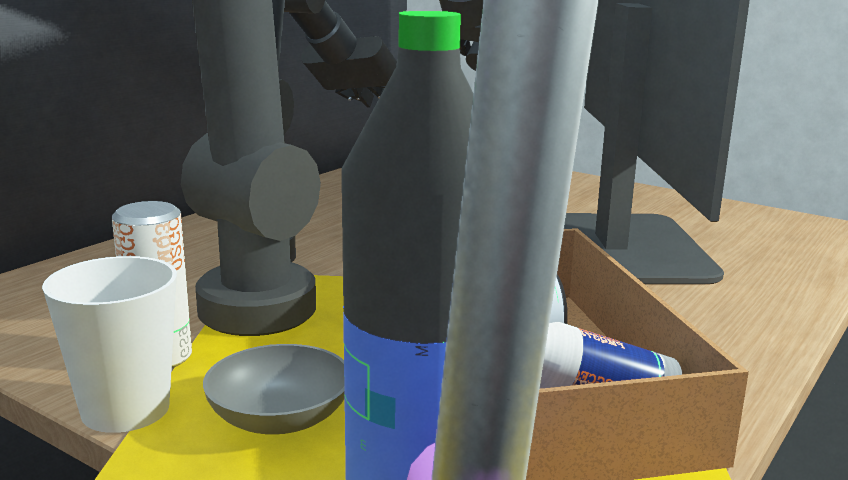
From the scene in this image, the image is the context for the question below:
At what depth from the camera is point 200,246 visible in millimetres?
1009

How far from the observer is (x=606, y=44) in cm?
110.0

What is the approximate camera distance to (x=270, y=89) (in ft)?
2.432

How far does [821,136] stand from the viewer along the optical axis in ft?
10.861

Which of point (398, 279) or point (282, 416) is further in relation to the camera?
point (282, 416)

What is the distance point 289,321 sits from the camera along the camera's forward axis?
790 millimetres

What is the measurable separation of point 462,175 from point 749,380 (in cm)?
43.4

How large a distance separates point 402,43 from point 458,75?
3.1cm

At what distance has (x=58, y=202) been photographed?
3.289ft

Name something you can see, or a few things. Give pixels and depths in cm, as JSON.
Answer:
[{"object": "bottle", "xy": [403, 249], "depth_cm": 41.6}, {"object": "monitor", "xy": [662, 125], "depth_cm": 87.6}]

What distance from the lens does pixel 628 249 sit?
99.6 cm

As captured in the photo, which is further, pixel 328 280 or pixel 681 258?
pixel 681 258

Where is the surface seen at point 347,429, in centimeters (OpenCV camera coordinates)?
(-4.3, 10.5, 48.1)

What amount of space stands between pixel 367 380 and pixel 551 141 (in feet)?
0.617

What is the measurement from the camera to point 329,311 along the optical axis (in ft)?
2.750

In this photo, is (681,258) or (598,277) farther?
(681,258)

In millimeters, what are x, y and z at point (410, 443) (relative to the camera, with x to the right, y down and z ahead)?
(-7, 106, 451)

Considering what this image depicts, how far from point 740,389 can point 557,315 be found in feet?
0.574
